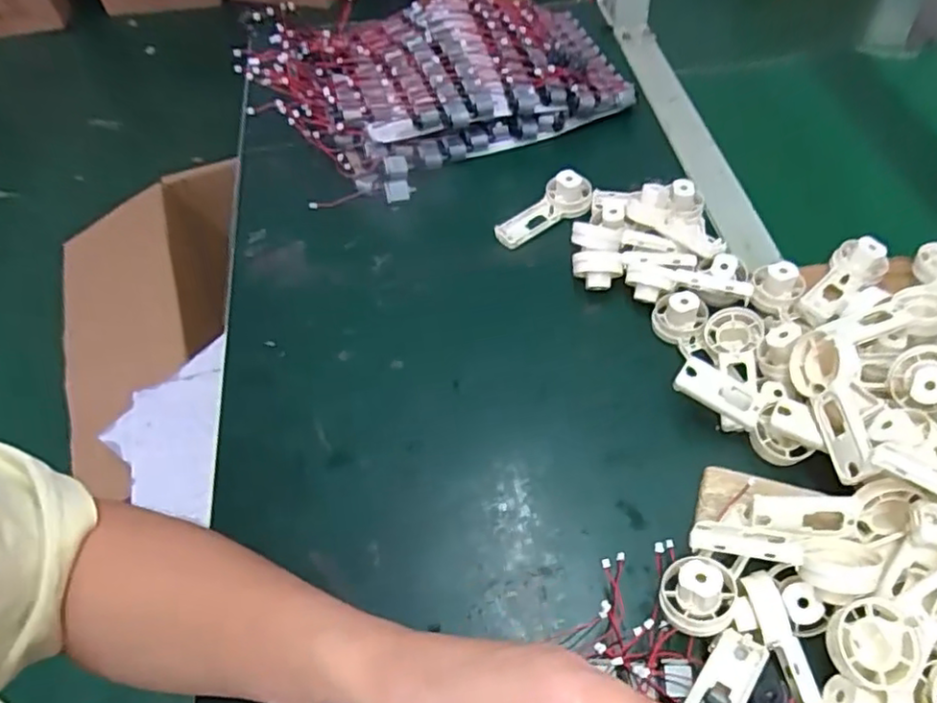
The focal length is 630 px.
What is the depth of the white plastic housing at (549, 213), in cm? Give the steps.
Edge pixels: (505, 248), (587, 179)
True span ≈ 9.0 cm
Apparent span = √((587 − 505)² + (248 − 179)²) = 107 px
Depth = focal length × true span ÷ apparent span = 630 × 9.0 ÷ 107 = 53.0 cm
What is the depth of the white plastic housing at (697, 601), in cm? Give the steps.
Edge pixels: (697, 555), (697, 638)
True span ≈ 4.3 cm
Apparent span = 638 − 555 = 83 px
Depth = focal length × true span ÷ apparent span = 630 × 4.3 ÷ 83 = 32.6 cm
